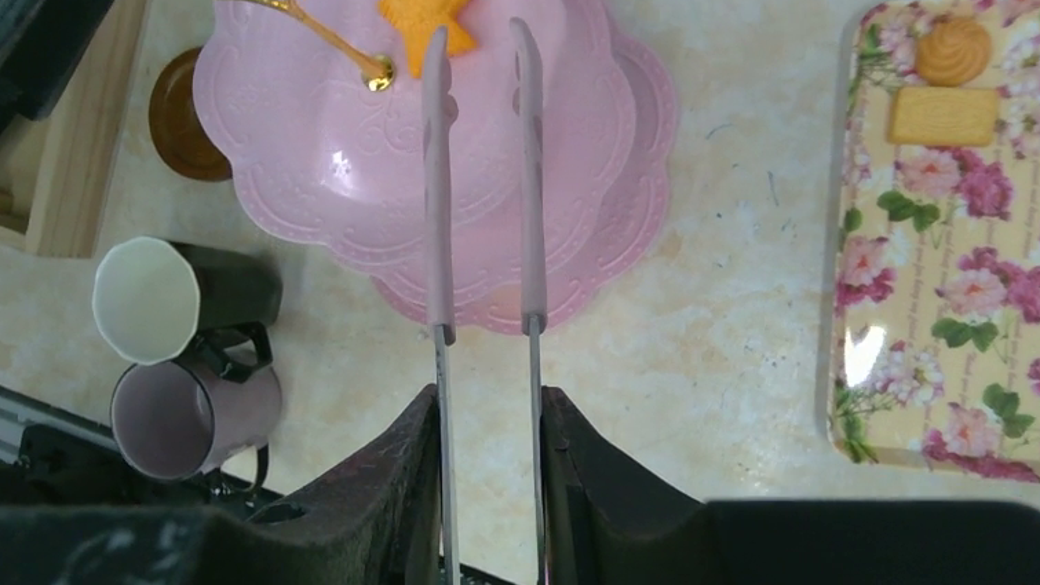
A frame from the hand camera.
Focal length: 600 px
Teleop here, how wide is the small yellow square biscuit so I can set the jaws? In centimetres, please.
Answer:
The small yellow square biscuit measures 3.6 cm across.
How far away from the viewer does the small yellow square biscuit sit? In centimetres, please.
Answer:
In this image, the depth of the small yellow square biscuit is roughly 36.7 cm.
